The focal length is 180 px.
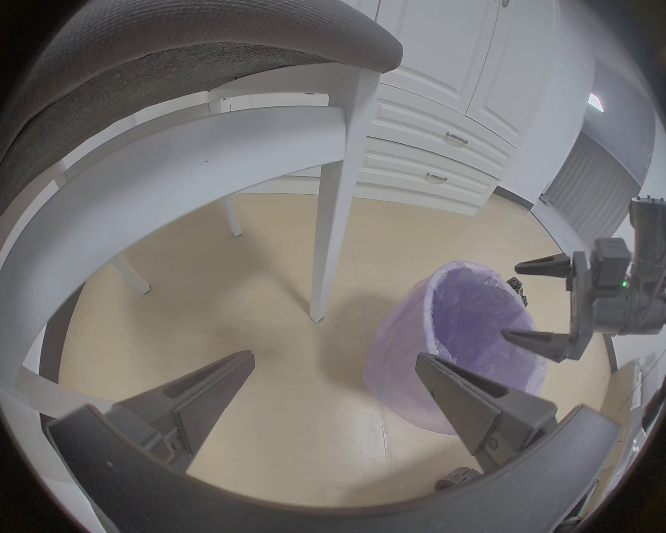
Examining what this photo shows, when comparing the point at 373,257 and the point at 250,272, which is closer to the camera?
the point at 250,272

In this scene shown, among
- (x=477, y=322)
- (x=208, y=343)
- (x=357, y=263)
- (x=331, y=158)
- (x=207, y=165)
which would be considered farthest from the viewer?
(x=357, y=263)

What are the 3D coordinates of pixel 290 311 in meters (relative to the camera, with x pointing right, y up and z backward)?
(-0.099, -0.102, -0.407)

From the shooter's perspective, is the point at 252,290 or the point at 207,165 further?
the point at 252,290

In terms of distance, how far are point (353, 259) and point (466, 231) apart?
0.630 m

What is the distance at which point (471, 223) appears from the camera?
80.6cm

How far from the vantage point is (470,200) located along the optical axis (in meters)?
0.753

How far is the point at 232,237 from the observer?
519mm

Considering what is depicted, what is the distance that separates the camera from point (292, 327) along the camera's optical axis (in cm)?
38.6

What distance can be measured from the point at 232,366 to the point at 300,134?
0.129 m

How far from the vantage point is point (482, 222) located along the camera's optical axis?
84.4 cm

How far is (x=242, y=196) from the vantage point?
65.7cm

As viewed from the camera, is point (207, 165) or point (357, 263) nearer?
point (207, 165)

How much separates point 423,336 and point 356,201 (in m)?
0.681

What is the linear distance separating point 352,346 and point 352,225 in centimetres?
41.5

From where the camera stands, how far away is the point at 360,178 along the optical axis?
2.170 ft

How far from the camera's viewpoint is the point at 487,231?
0.793 metres

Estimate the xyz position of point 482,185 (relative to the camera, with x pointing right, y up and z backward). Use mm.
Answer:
(732, 403, -673)

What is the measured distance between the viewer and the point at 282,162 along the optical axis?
0.297 feet

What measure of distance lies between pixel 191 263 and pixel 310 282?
1.168 ft

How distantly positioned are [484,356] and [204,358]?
553 mm

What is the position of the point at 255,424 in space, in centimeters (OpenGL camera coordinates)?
(-14.6, -29.4, -25.4)

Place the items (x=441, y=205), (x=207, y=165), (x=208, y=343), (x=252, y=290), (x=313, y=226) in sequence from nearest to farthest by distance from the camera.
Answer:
(x=207, y=165), (x=208, y=343), (x=252, y=290), (x=313, y=226), (x=441, y=205)
